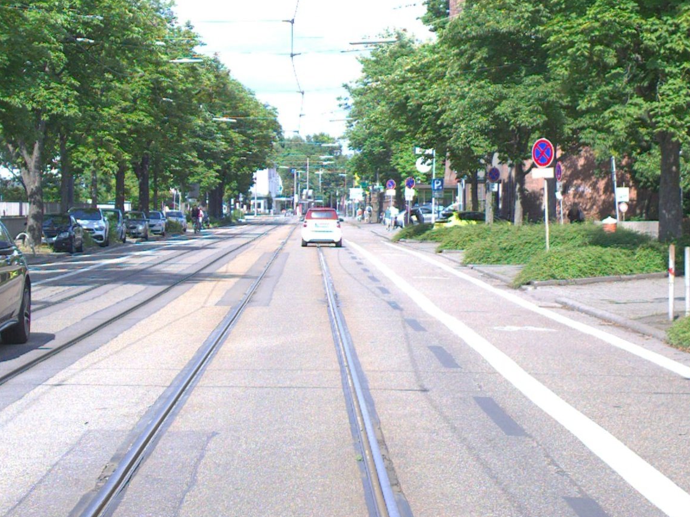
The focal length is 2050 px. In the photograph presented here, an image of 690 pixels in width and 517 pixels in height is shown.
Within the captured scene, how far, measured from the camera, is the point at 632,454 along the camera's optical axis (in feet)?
42.7

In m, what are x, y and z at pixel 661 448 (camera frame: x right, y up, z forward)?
(2.05, -1.22, 13.39)

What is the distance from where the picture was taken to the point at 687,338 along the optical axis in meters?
24.5

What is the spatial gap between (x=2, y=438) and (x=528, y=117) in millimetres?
67359

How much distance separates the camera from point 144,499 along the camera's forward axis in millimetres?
10738

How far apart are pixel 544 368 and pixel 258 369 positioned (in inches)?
113

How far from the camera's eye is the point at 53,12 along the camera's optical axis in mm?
55231

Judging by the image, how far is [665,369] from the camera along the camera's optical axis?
66.9 ft

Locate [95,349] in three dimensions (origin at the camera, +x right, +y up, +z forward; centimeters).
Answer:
(-266, -96, 2176)

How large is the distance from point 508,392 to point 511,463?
5.11 meters

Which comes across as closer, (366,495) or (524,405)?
(366,495)

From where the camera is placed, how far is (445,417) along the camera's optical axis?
49.8 feet

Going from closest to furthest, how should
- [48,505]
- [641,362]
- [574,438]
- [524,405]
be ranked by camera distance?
[48,505] → [574,438] → [524,405] → [641,362]

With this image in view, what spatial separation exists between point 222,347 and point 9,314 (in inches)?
111

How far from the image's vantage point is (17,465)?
1191 centimetres

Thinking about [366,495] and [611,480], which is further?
[611,480]

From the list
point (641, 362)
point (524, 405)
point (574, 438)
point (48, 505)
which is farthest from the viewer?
point (641, 362)

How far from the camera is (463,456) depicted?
1263 cm

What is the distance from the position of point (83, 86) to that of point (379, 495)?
60.8m

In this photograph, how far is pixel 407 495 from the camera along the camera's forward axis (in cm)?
1087

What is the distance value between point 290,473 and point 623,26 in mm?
37627

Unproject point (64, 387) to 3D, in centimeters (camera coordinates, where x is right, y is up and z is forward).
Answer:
(-236, -107, 1720)

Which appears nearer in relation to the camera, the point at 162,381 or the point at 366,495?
the point at 366,495
